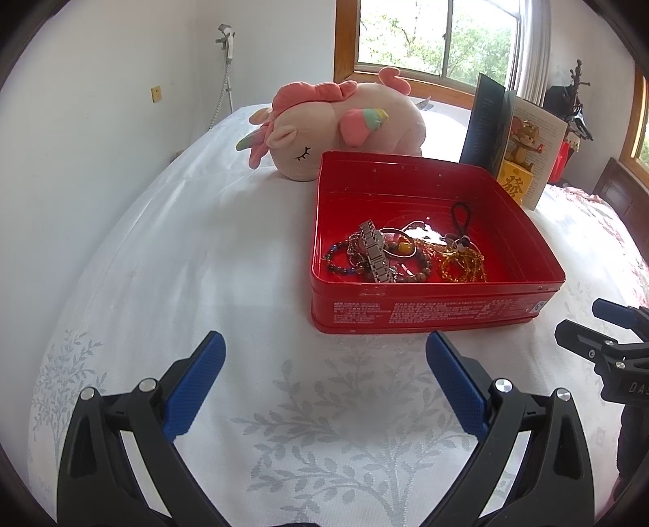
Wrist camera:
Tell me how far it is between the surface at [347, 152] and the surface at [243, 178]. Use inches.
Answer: Approximately 7.7 inches.
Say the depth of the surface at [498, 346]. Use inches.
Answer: Around 7.5 inches.
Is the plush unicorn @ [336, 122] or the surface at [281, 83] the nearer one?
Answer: The closer one is the plush unicorn @ [336, 122].
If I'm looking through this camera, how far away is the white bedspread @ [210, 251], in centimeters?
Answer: It's roughly 27.7 centimeters from the lens.
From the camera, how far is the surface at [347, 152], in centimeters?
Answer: The surface at [347, 152] sits about 30.9 centimeters away.
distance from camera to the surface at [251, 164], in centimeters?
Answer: The camera is 34.2 centimeters from the surface at [251, 164].
